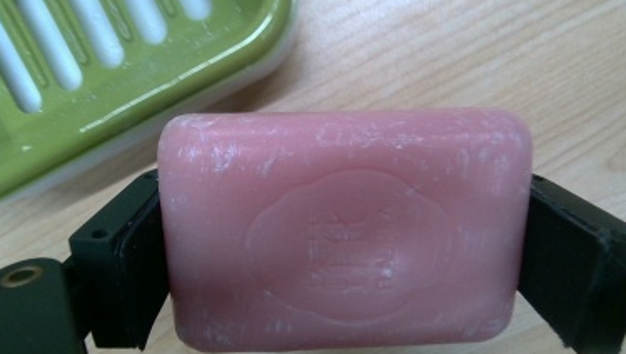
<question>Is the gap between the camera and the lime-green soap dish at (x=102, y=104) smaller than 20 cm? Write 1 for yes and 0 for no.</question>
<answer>1</answer>
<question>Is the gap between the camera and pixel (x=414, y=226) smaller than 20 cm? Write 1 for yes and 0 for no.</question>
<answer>1</answer>
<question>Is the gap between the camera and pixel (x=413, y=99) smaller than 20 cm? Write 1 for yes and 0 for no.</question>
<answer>1</answer>
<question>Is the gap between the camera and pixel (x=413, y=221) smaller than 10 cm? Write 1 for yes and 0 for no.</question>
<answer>1</answer>
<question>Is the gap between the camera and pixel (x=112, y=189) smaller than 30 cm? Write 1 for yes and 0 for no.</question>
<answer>1</answer>
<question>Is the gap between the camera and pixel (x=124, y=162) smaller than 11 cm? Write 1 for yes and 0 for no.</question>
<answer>0</answer>
